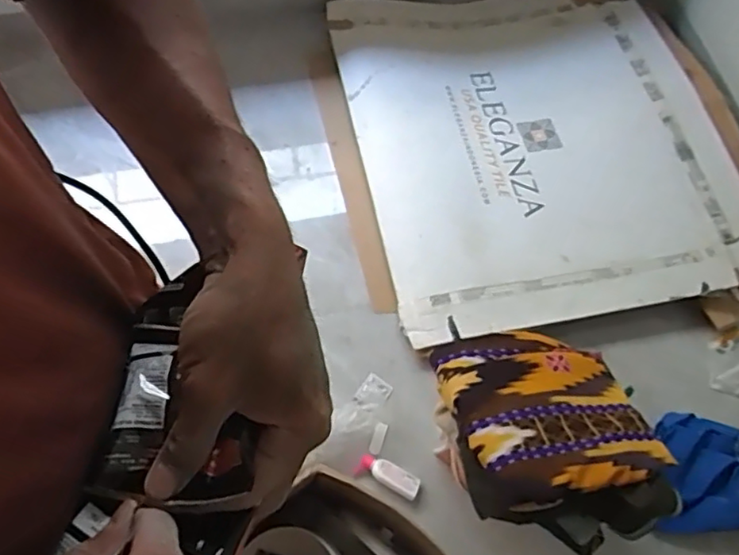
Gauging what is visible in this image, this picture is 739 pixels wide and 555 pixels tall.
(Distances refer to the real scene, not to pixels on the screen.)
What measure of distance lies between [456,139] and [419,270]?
0.382 metres

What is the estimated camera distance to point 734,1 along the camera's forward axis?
59.51 inches

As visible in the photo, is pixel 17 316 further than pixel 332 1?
No

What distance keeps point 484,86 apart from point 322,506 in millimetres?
1151

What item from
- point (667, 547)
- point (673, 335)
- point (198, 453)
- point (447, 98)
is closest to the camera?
point (198, 453)

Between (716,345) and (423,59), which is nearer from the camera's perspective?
(716,345)

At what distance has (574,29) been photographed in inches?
68.39

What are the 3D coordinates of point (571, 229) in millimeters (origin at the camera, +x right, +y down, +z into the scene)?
(482, -115, 1482)

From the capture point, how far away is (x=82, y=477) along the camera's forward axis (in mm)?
290

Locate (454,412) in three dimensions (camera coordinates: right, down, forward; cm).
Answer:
(14.0, 22.3, 102.7)

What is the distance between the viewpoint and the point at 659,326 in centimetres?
141.9

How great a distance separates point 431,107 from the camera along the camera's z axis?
159.1cm

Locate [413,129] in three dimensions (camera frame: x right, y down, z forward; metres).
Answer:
(0.111, -0.374, 1.550)

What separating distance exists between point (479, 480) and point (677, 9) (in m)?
1.424

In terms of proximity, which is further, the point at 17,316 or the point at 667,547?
the point at 667,547

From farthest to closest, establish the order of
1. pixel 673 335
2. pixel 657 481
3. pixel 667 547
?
pixel 673 335
pixel 667 547
pixel 657 481

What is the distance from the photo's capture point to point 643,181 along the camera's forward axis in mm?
1530

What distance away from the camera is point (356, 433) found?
123.9cm

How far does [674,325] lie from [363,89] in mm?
935

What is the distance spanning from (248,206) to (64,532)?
6.91 inches

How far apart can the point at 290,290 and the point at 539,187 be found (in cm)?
133.5

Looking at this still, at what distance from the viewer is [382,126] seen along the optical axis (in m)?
1.539

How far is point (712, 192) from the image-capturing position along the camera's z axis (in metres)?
1.503
